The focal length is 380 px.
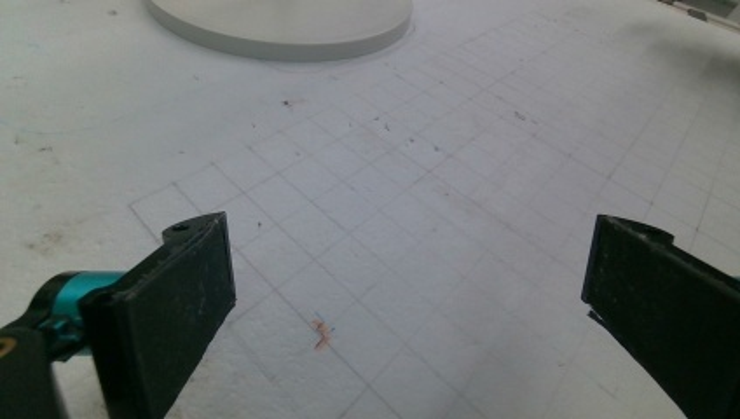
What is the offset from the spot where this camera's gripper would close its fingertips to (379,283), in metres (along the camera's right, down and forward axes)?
(-0.006, 0.022, 0.034)

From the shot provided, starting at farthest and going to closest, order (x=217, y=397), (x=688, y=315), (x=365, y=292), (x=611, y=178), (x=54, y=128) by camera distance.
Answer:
(x=611, y=178)
(x=54, y=128)
(x=365, y=292)
(x=217, y=397)
(x=688, y=315)

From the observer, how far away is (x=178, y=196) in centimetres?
16.2

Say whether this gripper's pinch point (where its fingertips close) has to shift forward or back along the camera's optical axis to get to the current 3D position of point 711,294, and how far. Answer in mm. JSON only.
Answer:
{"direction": "back", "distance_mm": 51}

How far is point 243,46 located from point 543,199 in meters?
0.201

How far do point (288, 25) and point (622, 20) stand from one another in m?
0.359

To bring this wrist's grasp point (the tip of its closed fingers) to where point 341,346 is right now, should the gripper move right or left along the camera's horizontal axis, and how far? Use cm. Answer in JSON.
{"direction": "left", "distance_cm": 2.0}

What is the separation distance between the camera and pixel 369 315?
5.47 inches

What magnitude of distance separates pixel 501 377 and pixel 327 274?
7.2 centimetres

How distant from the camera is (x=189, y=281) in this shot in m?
0.074

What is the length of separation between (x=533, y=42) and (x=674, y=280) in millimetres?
311

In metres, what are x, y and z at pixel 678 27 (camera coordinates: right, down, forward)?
(0.336, -0.199, 0.410)

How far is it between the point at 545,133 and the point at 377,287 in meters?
0.157

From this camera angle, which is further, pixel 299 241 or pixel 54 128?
pixel 54 128

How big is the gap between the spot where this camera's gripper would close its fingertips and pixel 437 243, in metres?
0.056

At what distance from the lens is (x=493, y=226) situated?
0.579 ft

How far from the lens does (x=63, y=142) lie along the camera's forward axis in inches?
6.81

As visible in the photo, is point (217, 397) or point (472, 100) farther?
point (472, 100)

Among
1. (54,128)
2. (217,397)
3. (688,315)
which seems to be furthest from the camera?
(54,128)

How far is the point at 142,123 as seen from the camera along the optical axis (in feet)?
0.621

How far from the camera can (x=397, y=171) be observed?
191 millimetres

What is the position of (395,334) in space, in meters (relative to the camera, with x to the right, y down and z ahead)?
(0.009, 0.045, 0.135)

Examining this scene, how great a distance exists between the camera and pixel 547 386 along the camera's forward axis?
0.131 meters

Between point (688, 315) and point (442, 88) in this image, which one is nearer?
point (688, 315)

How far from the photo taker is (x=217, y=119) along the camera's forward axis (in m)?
0.199

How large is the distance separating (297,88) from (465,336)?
16.9cm

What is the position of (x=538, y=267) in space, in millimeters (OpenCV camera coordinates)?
(73, 26, 164)
